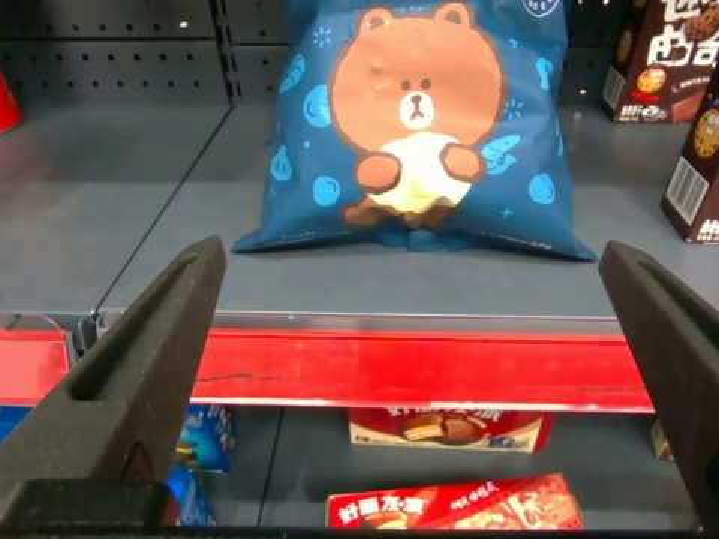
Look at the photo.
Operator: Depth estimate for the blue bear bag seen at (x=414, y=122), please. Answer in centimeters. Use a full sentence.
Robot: From the lens, the blue bear bag seen at (x=414, y=122) is about 23.7 cm away.
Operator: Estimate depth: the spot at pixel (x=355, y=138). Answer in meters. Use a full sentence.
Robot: Measured from the camera, the spot at pixel (x=355, y=138) is 0.240 m away.
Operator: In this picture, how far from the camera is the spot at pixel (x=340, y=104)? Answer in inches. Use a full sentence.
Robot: The camera sees the spot at pixel (x=340, y=104) at a depth of 9.4 in.
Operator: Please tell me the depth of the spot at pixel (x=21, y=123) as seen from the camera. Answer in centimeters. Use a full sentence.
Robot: The z-distance from the camera to the spot at pixel (x=21, y=123) is 44.1 cm.
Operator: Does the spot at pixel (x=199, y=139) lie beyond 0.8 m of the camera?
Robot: Nope
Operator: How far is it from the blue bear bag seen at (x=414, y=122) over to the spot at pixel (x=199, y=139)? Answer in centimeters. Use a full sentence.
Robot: A string stretched from the blue bear bag seen at (x=414, y=122) to the spot at pixel (x=199, y=139) would measure 23.2 cm.
